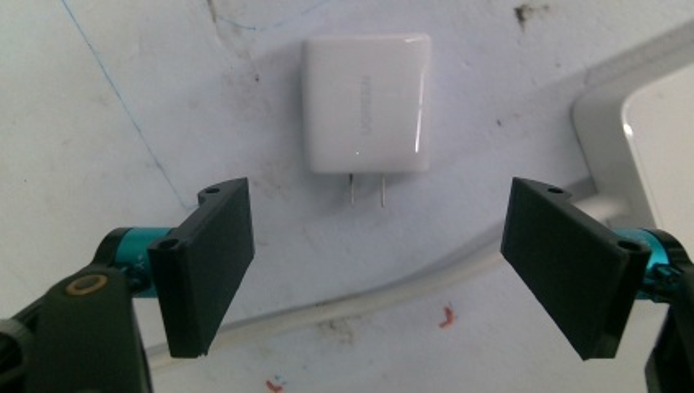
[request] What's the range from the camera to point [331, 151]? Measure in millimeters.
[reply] 127 mm
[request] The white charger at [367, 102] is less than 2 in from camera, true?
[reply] no
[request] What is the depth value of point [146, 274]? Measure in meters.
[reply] 0.077 m
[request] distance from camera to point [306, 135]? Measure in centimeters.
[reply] 12.8 cm
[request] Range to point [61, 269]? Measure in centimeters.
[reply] 17.5 cm
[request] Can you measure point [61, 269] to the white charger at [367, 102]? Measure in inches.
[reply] 6.8 in
